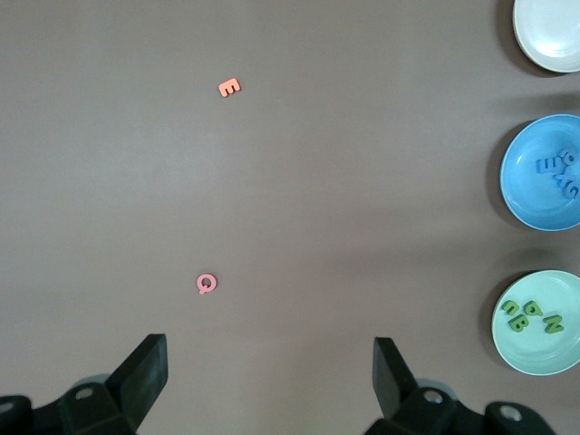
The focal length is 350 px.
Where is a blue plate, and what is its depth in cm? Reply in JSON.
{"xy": [540, 167], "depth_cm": 60.9}
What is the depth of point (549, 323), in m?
0.643
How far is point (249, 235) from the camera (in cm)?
61.2
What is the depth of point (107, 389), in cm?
11.2
